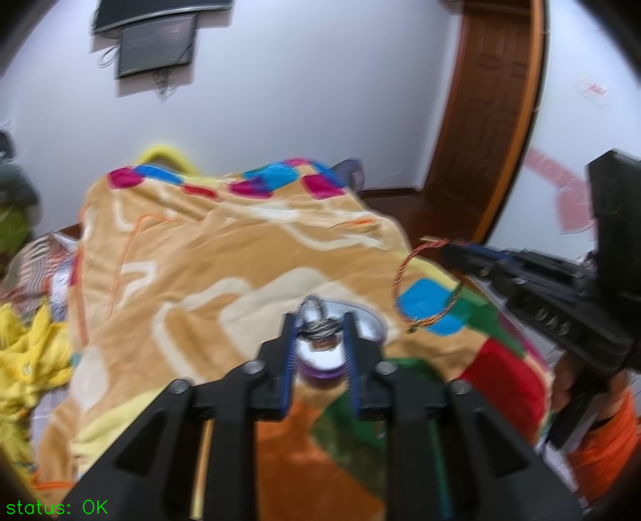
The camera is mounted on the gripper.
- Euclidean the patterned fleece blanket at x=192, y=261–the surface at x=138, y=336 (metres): 0.132
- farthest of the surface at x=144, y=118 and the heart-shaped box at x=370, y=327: surface at x=144, y=118
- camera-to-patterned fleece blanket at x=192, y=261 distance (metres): 0.312
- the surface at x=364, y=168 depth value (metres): 1.779
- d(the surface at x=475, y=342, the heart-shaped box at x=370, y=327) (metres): 0.155
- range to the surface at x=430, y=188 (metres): 2.027
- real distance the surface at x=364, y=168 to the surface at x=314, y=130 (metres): 0.538
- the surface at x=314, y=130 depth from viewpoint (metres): 1.405
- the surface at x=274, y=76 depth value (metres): 1.066
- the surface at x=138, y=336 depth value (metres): 0.225
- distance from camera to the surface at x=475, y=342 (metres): 0.263
